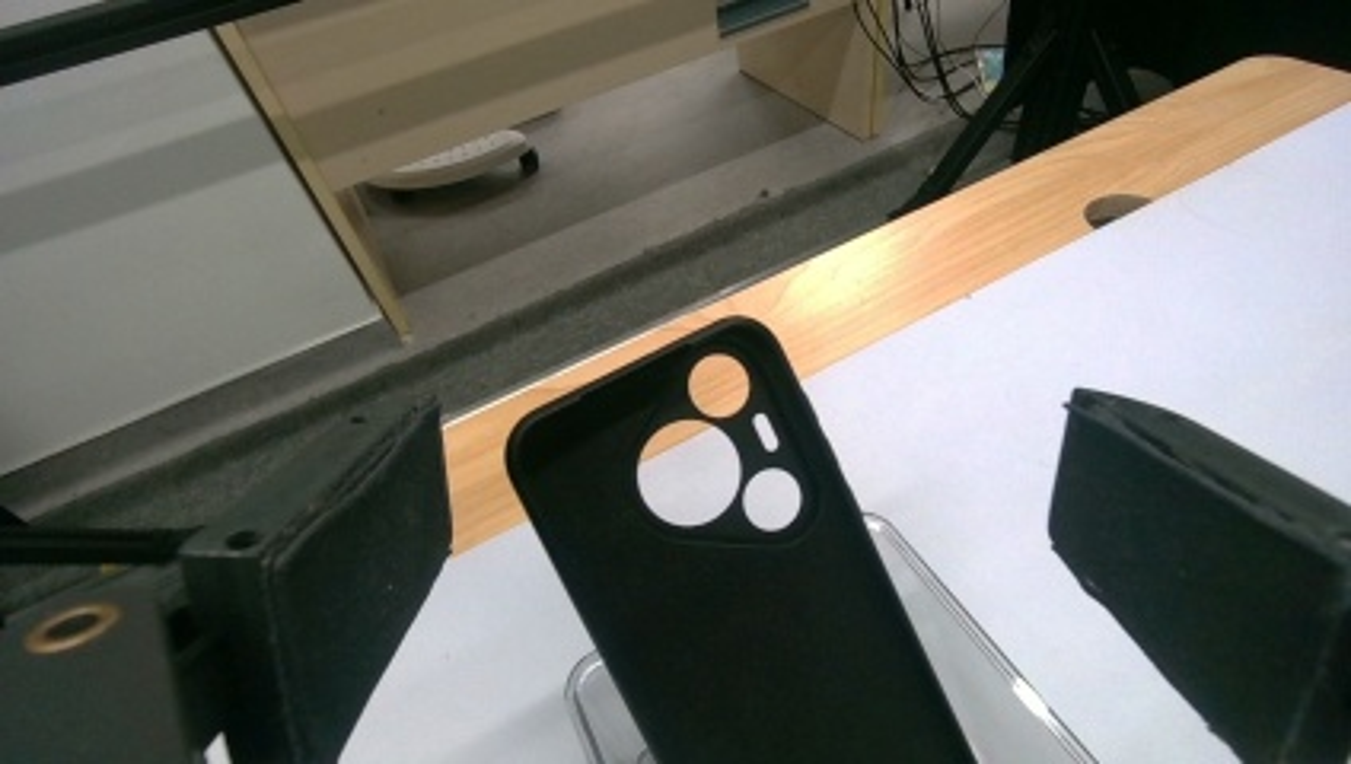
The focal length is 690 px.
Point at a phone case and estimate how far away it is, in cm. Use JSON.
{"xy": [737, 603], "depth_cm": 18.8}
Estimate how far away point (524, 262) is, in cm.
152.8
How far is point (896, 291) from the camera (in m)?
0.402
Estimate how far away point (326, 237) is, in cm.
119.4
